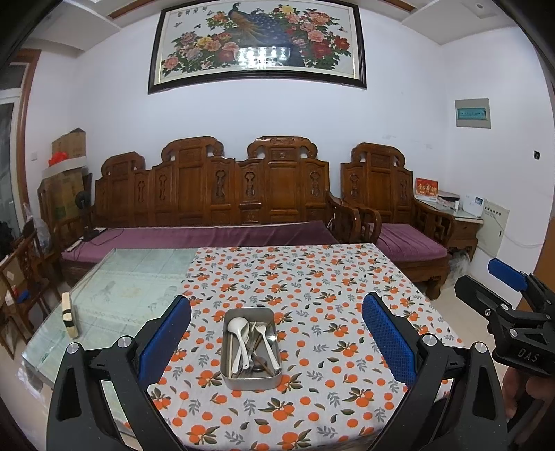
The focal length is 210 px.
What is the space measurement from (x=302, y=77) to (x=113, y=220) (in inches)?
78.33

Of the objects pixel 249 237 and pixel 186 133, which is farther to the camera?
pixel 186 133

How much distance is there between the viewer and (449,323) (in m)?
1.022

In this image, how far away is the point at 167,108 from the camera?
1.330m

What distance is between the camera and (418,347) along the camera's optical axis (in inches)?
2.49

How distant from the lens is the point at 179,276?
727 millimetres

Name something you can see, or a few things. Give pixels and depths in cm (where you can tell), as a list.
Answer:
- small cream block [69,321]
- orange-patterned tablecloth [312,295]: 64.9 cm
- carved wooden sofa [215,194]: 152.7 cm
- rectangular metal tin [252,378]

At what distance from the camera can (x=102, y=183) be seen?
4.713ft

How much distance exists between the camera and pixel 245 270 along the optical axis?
78.0cm

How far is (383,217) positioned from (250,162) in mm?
1142

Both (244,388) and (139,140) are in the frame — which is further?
(139,140)

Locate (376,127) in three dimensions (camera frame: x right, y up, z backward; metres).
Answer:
(0.822, 0.900, -1.466)

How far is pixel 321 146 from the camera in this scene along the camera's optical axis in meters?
1.523

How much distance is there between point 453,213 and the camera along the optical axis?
51.25 inches

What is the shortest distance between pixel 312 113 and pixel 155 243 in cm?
145.8

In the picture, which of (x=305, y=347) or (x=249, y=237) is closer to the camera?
(x=305, y=347)

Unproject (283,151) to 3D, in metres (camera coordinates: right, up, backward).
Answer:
(0.044, 0.632, -1.500)

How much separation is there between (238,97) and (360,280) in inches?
58.89
